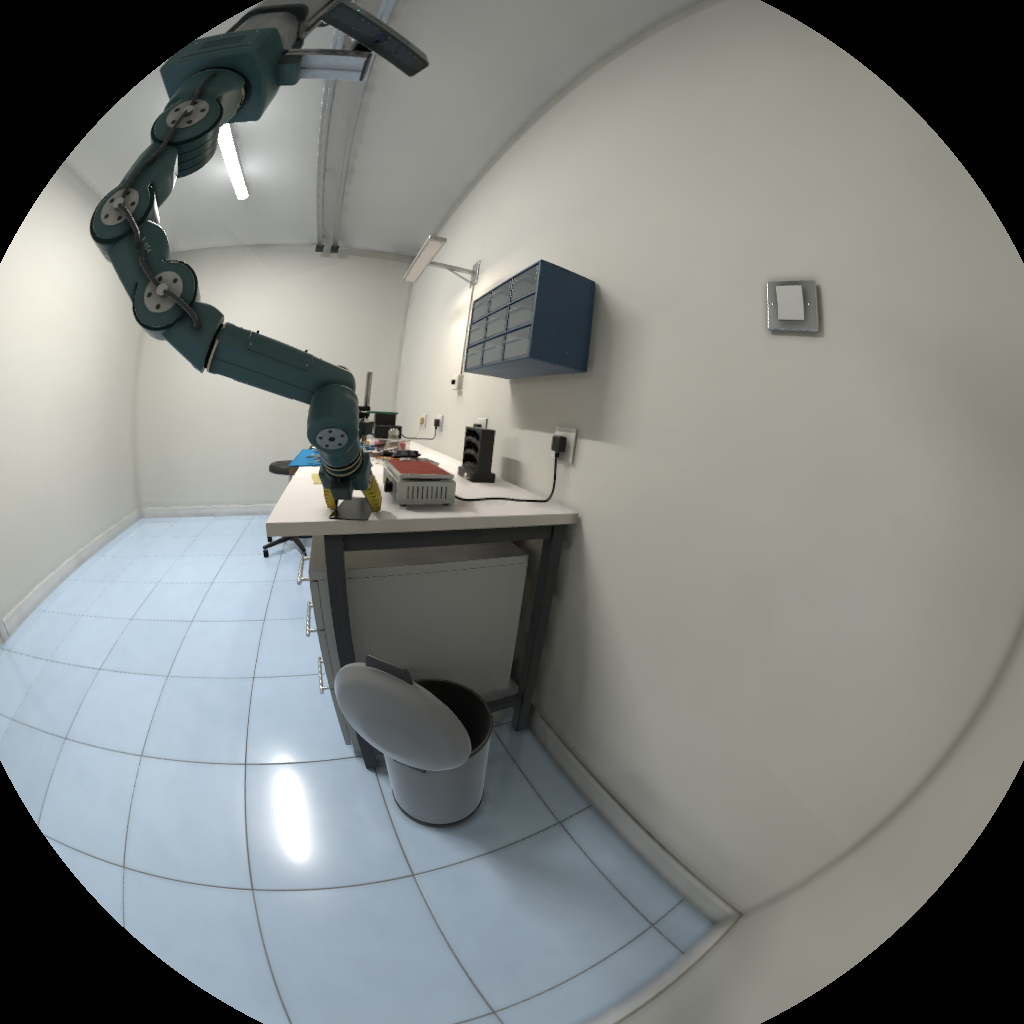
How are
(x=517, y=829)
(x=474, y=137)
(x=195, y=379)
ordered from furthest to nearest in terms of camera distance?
(x=195, y=379), (x=474, y=137), (x=517, y=829)

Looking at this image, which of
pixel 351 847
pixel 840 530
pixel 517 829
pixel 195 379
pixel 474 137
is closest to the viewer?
pixel 840 530

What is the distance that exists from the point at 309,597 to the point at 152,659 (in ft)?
2.961

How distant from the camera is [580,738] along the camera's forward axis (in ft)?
2.537

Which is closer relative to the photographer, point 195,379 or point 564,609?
point 564,609

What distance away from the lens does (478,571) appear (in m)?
0.797

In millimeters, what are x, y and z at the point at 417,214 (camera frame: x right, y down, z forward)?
(-694, -2185, 1783)

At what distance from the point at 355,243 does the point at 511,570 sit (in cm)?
314.5

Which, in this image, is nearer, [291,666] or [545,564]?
[545,564]

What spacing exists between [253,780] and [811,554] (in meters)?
1.334

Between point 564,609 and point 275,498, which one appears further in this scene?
point 275,498

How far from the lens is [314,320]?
2308 mm

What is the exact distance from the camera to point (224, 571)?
60.42 inches

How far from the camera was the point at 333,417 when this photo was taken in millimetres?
371

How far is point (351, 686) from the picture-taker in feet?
1.391

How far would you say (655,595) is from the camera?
0.597 meters

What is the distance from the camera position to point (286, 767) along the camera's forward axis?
63.3cm

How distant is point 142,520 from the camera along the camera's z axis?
1828 millimetres

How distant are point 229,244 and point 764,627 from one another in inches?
157.77

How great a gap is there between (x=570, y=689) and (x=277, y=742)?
35.69 inches

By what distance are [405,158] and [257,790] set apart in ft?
9.257

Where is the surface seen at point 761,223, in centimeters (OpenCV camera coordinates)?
(41.4, -47.9, 31.3)

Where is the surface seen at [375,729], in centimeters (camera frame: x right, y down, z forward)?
(-20.9, 33.4, 42.4)
